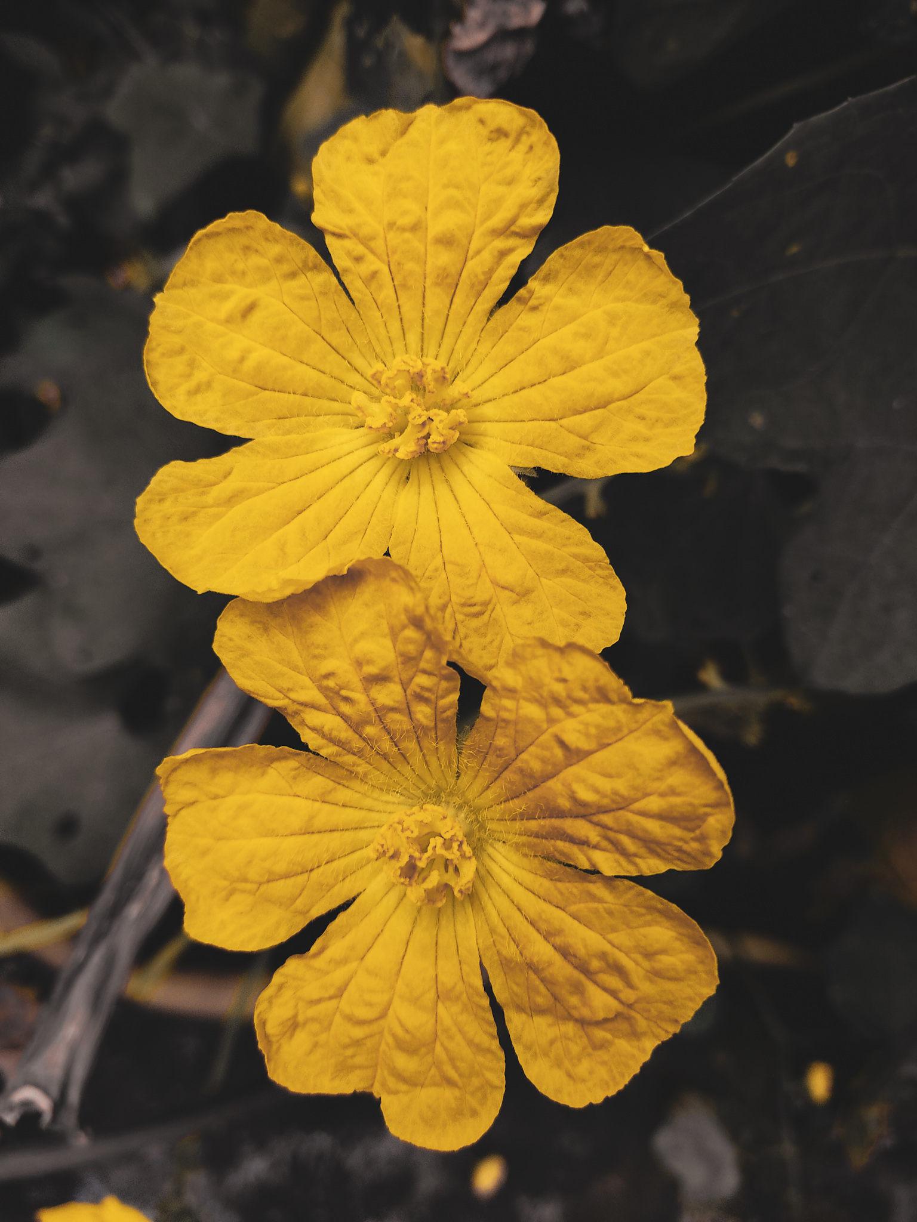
The distance between the lens and the yellow petal at (592, 769) is 0.102 m.
The true width of the yellow anther at (414, 407) is 0.012 m.
In this image, the depth of the yellow anther at (414, 407) is roughly 0.115 m.
The distance from the yellow petal at (592, 769) to the yellow anther at (414, 407) is 0.046 m.
